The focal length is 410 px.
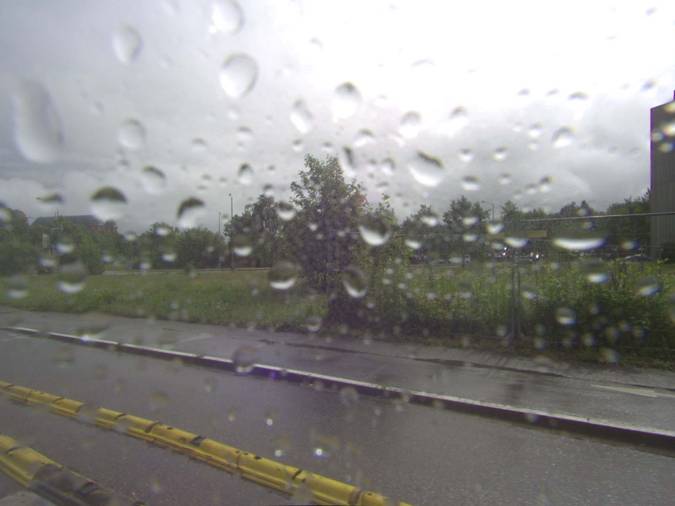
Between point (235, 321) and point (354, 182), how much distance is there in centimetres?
871

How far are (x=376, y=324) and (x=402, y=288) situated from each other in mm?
856

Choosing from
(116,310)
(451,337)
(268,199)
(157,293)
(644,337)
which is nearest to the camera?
(644,337)

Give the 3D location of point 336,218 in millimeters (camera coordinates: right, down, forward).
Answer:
(-48, -1197, 14754)

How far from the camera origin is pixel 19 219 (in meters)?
16.2

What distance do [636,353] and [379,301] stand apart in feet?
14.3

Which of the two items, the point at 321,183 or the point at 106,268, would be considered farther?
the point at 106,268

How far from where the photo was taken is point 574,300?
21.4 feet

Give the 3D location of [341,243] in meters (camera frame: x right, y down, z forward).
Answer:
(0.14, -0.34, 15.00)

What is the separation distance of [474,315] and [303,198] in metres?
9.32

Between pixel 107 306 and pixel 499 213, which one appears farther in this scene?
pixel 499 213

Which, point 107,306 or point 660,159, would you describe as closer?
point 107,306

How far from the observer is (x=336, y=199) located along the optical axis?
50.3 feet

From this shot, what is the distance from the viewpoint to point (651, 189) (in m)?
67.8

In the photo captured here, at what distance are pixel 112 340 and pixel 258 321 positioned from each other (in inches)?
112

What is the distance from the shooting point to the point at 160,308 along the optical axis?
11027 mm

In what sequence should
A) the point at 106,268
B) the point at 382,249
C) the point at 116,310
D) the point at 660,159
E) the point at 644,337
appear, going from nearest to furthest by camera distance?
1. the point at 644,337
2. the point at 382,249
3. the point at 116,310
4. the point at 106,268
5. the point at 660,159

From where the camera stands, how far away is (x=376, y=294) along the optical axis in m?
8.34

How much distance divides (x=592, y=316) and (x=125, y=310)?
34.8 feet

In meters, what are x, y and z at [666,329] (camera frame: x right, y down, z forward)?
(4.73, 1.07, 6.22)

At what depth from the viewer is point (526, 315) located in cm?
670

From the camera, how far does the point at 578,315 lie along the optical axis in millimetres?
6302

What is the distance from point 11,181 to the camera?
52.4 feet
